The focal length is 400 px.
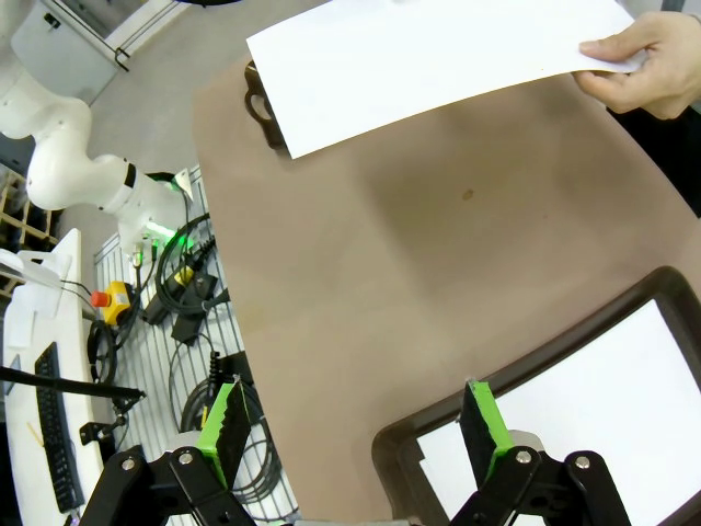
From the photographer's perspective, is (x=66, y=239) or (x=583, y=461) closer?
(x=583, y=461)

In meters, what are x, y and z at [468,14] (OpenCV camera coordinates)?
(0.097, -0.217, 0.271)

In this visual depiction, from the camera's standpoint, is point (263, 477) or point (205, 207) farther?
point (205, 207)

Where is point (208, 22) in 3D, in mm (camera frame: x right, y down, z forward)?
(-1269, -2219, 2827)

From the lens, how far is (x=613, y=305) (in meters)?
0.351

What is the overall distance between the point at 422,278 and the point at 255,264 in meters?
0.244

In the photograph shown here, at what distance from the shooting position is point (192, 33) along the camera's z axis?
2881 millimetres

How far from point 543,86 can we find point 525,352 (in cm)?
37.3

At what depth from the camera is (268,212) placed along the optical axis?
0.583m

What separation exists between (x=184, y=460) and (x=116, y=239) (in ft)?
3.506

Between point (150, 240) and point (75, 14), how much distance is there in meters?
4.053

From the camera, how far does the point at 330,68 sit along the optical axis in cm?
28.7

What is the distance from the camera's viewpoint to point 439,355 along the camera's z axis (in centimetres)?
42.3

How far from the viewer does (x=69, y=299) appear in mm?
885

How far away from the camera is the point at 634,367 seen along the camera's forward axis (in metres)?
0.330

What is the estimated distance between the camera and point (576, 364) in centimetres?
35.7

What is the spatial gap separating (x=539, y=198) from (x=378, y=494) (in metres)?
0.391

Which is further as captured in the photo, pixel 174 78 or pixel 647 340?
pixel 174 78

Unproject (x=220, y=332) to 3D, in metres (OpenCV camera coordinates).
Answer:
(-0.252, 0.111, 0.722)

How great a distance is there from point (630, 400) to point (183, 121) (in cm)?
273.1

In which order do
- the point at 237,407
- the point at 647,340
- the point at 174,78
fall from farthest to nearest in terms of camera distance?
the point at 174,78
the point at 647,340
the point at 237,407

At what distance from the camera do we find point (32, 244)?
2458mm

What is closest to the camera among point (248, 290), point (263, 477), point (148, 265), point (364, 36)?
point (364, 36)
